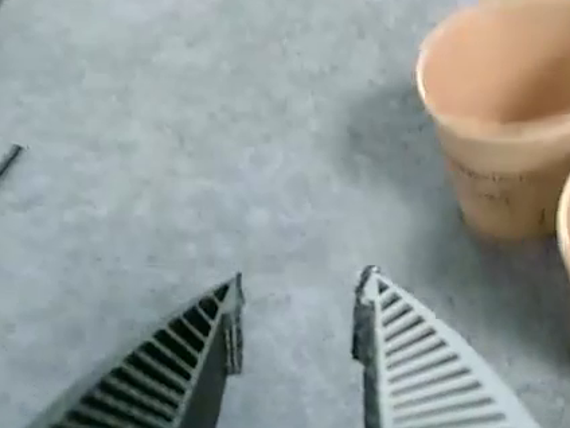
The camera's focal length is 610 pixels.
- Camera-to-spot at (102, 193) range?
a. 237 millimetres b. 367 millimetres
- b
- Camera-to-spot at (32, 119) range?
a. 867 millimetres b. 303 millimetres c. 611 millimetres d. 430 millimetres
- d
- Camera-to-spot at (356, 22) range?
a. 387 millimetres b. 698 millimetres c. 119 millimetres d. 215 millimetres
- a
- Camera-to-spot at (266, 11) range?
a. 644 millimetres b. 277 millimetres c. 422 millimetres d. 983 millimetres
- c
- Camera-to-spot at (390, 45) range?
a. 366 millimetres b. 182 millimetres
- a
